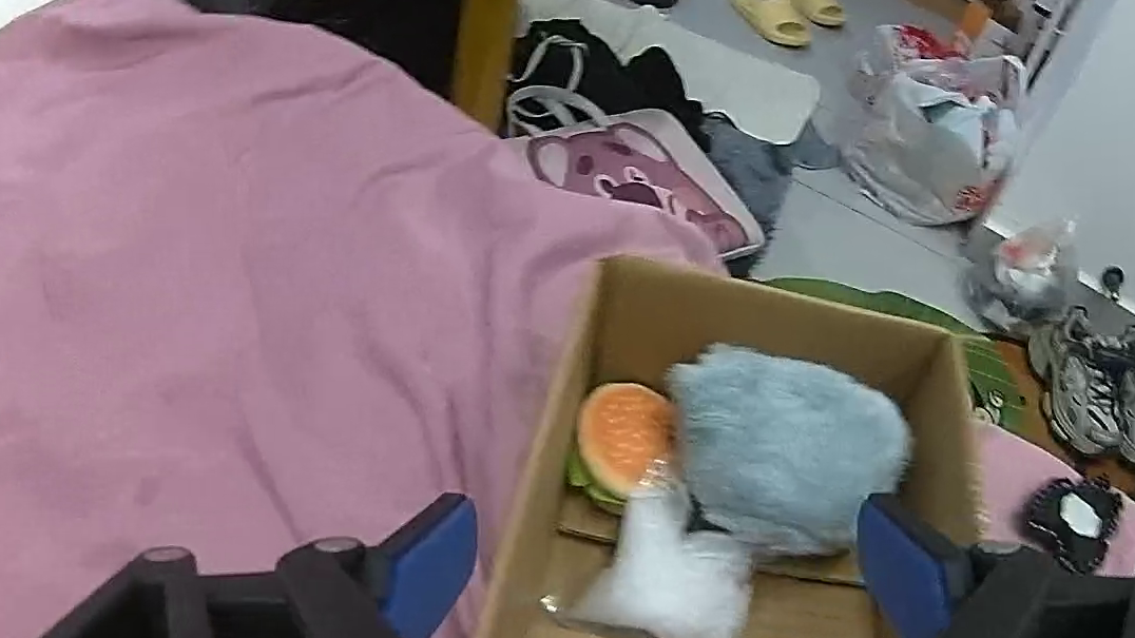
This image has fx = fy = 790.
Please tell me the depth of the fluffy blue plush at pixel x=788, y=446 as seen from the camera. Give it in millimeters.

about 281 millimeters

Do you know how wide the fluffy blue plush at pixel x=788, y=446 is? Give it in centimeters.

about 8.8 centimeters

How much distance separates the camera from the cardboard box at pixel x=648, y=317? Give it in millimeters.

about 332 millimeters

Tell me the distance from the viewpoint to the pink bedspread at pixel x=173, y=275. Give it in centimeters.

about 34.7 centimeters

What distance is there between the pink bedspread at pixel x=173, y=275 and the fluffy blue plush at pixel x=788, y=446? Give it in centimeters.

about 31.4 centimeters

